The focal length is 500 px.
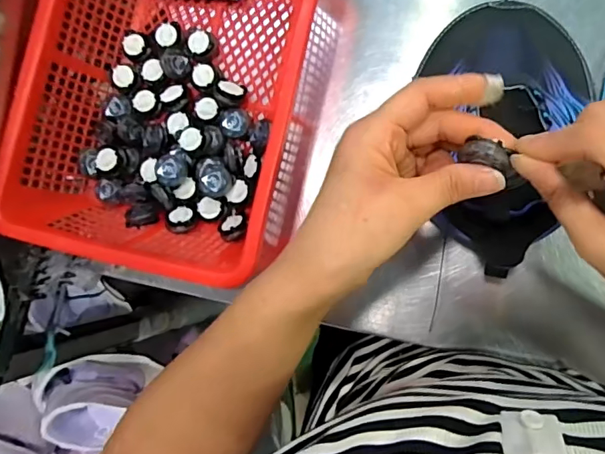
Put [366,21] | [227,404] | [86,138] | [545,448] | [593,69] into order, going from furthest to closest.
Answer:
[86,138] > [366,21] > [593,69] > [227,404] > [545,448]

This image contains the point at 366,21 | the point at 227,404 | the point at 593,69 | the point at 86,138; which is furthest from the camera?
the point at 86,138

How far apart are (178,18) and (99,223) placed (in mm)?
205

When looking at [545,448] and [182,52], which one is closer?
[545,448]

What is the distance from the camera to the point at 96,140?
1.584 feet

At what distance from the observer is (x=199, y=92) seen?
1.505 ft

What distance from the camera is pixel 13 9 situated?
16.68 inches

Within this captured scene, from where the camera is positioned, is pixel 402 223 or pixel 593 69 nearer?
pixel 402 223

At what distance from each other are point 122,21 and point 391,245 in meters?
0.38

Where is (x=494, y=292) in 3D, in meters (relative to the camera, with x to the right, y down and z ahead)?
(0.160, 0.053, 0.394)

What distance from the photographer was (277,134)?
1.231ft

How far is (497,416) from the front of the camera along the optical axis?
250 millimetres

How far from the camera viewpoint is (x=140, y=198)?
461 mm

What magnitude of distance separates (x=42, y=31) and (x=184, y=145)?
14.7 cm

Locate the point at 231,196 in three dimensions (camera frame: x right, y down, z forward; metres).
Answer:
(-0.057, -0.028, 0.438)

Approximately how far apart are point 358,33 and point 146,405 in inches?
13.33

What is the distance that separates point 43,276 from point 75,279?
0.03 m

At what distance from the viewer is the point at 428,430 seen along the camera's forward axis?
25.0cm

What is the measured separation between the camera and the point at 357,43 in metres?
0.44

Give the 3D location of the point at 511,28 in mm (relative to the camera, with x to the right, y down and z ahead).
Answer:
(182, -172, 398)

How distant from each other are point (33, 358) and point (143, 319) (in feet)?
0.63

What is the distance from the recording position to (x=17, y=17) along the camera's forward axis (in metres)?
0.43
